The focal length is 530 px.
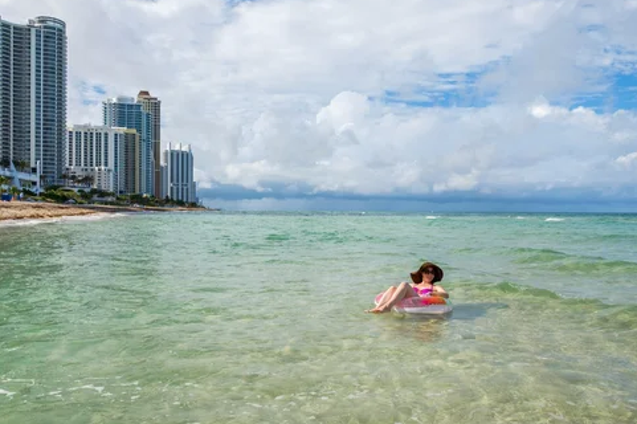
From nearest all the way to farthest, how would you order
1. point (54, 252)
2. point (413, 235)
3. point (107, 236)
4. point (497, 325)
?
point (497, 325)
point (54, 252)
point (107, 236)
point (413, 235)

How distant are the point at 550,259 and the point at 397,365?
55.0 ft

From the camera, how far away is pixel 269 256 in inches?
928

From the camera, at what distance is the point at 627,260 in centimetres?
2195

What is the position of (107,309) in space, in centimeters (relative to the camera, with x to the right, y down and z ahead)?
(-432, 200, 1073)

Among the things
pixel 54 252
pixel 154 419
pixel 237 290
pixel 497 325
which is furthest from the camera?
pixel 54 252

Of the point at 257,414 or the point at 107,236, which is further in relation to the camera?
the point at 107,236

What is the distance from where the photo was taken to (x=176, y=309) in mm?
10892

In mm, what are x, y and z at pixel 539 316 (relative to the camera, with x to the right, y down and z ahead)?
(4502, 2121, 10784)

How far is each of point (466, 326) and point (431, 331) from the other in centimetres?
90

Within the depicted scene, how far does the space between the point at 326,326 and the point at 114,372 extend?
13.0 ft

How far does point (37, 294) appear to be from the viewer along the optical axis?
12.2 metres

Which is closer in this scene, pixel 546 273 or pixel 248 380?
pixel 248 380

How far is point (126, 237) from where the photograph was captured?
3669cm

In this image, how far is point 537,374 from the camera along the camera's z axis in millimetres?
6846

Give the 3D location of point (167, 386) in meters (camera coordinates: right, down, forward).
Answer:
(-1.77, 2.04, 6.15)

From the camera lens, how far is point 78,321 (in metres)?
9.55

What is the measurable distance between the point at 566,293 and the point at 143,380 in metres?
11.2

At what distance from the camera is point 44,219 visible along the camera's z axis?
66147mm

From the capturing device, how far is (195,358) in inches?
289

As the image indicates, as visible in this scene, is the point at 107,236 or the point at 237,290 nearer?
the point at 237,290

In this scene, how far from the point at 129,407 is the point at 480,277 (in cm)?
1316

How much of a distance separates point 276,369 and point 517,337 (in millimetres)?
4394
